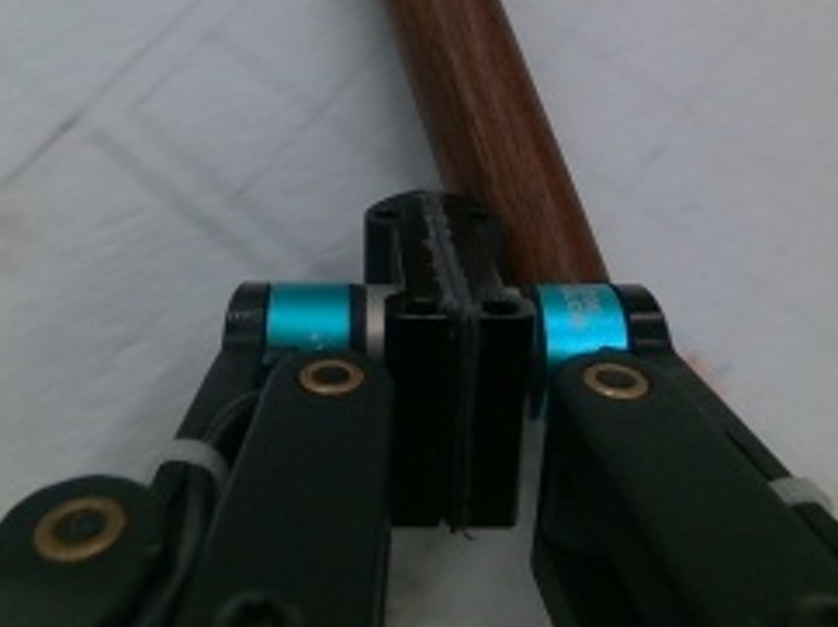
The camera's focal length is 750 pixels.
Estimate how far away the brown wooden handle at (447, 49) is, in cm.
9.5
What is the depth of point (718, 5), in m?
0.132
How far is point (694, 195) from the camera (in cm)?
11.9
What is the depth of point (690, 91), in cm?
12.6
